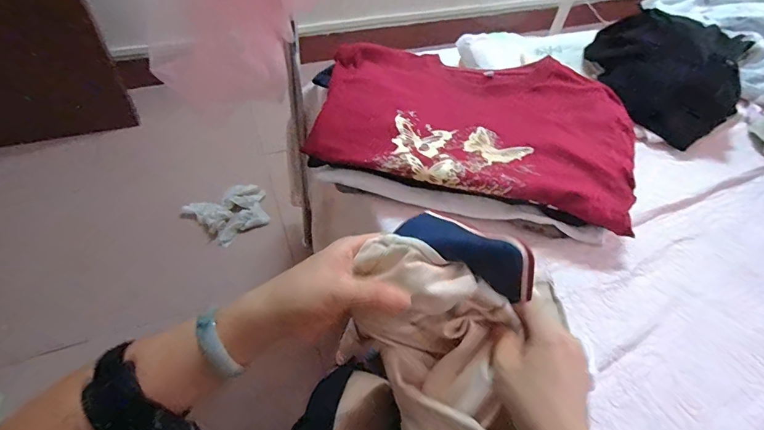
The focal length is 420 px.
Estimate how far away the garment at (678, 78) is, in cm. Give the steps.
Opposite edges: (582, 56), (739, 99)
Actual size ≈ 26.9 cm
Size in the image = √((739 - 582)² + (99 - 56)²) = 163 px
Depth = focal length × actual size / size in the image = 420 × 26.9 / 163 = 69.3 cm
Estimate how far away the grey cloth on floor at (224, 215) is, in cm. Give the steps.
Opposite edges: (183, 218), (261, 188)
Actual size ≈ 23.9 cm
Size in the image = √((261 - 183)² + (218 - 188)²) = 84 px
Depth = focal length × actual size / size in the image = 420 × 23.9 / 84 = 119.5 cm
